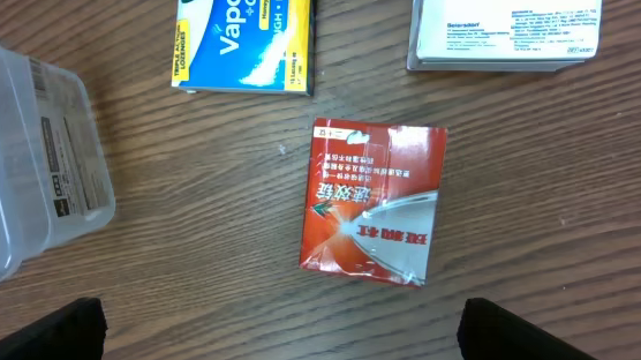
**How far ahead of the fingertips is the container at (x=12, y=190), measured along the gripper's pointing direction in centimetres?**
The container at (x=12, y=190) is 8 cm ahead.

**You're trying to reach the container at (x=12, y=190). Move left or right?**
Hmm, left.

